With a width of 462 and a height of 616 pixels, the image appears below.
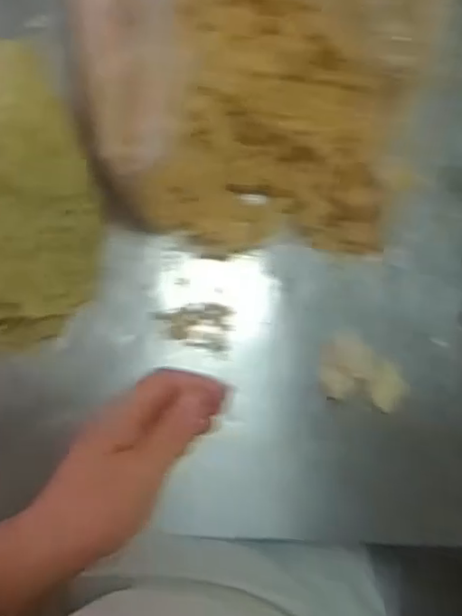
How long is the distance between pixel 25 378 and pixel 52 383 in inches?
0.78

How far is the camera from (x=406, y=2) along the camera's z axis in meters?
0.40

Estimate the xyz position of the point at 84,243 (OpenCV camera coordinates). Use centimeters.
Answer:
(-10.1, -4.4, 41.1)

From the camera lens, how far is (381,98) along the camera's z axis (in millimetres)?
422

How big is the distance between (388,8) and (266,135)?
10.5cm

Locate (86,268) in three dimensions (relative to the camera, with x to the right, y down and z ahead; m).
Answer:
(-0.102, -0.027, 0.420)

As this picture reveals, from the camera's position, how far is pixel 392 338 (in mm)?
485

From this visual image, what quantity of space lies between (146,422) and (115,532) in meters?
0.06

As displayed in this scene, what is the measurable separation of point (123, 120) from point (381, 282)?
9.09 inches

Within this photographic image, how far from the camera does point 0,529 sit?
310 millimetres

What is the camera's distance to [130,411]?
0.35 metres

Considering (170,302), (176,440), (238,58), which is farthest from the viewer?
(170,302)

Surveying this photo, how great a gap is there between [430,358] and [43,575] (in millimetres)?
320

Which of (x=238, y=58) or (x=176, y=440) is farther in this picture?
(x=238, y=58)

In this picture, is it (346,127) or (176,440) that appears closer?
(176,440)

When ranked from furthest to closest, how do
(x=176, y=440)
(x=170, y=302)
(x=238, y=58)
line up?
(x=170, y=302) → (x=238, y=58) → (x=176, y=440)

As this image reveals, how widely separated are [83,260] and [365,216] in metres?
0.21

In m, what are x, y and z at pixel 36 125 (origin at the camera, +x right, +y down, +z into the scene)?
(-0.121, -0.113, 0.371)

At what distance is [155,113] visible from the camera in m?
0.36

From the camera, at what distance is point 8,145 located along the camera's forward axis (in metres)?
0.36

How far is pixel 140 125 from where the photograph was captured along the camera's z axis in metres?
0.36

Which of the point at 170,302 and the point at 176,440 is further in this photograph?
the point at 170,302

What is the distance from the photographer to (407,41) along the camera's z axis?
41.2 cm
